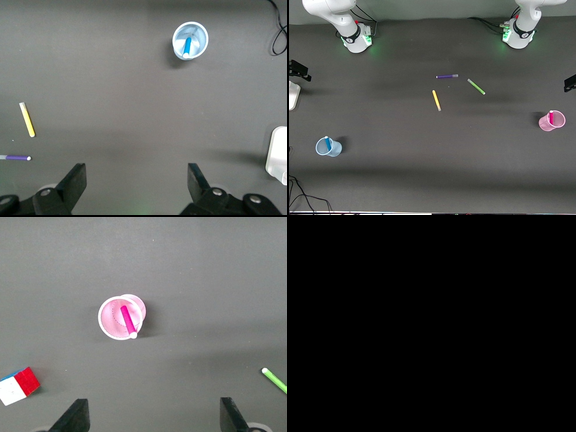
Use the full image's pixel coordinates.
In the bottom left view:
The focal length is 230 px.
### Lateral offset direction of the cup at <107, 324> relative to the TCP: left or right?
Left

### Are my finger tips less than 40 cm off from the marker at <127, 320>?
Yes

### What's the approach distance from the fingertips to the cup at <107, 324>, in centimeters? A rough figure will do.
~32 cm

